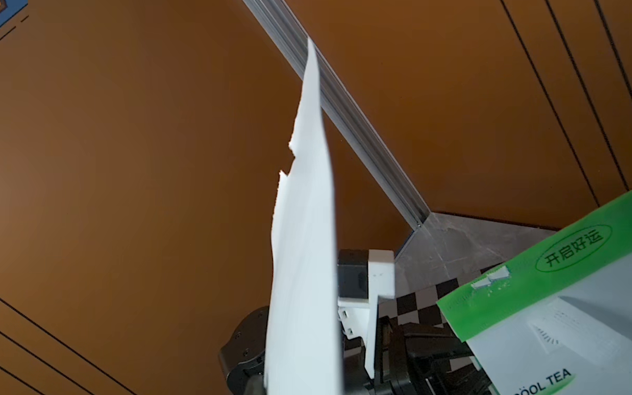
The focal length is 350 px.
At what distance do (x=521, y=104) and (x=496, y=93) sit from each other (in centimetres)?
3.2

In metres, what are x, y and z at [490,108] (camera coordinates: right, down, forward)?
(0.239, -0.117, 0.529)

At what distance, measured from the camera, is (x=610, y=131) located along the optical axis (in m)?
0.453

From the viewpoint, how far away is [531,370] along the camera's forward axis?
286 mm

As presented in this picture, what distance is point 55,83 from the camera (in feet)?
1.568

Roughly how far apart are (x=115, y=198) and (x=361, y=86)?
47.3cm

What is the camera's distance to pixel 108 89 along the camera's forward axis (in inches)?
20.27

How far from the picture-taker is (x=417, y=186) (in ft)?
2.626

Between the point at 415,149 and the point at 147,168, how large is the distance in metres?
0.495

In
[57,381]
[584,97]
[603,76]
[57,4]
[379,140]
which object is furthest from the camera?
[379,140]

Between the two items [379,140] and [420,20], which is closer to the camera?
[420,20]

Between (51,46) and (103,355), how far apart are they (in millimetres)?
463

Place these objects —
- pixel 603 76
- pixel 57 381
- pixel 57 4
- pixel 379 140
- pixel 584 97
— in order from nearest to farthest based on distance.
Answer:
pixel 603 76
pixel 584 97
pixel 57 4
pixel 57 381
pixel 379 140

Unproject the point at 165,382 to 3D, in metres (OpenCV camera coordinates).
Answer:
(-0.270, 0.307, 0.595)

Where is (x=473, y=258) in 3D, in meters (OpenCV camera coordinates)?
(0.271, 0.099, 0.662)

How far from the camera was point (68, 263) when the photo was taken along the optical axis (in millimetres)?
504

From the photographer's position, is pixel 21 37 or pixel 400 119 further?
pixel 400 119

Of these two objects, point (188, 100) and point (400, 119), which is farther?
point (400, 119)

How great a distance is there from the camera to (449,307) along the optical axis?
0.286 meters

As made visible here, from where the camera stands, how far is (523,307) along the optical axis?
10.92 inches

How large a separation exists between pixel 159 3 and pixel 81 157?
0.874 ft

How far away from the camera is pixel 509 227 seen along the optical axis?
662 millimetres

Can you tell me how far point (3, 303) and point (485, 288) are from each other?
624 millimetres
